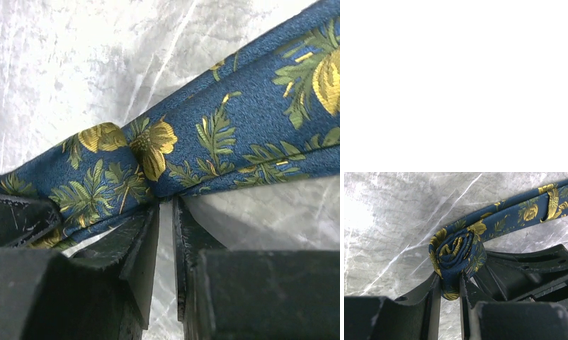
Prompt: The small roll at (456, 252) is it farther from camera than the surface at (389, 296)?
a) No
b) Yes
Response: a) No

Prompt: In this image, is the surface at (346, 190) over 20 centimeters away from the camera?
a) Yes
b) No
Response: b) No

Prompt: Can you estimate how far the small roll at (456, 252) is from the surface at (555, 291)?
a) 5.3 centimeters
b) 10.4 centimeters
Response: b) 10.4 centimeters

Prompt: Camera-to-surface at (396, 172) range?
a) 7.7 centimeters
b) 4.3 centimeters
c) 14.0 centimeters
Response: c) 14.0 centimeters

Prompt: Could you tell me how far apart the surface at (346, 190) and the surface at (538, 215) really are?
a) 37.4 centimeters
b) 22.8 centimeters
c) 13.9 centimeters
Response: b) 22.8 centimeters

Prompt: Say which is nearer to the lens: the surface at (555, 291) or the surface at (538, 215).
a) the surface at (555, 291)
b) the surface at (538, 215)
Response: a) the surface at (555, 291)

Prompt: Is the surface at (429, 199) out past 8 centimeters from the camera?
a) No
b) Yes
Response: b) Yes

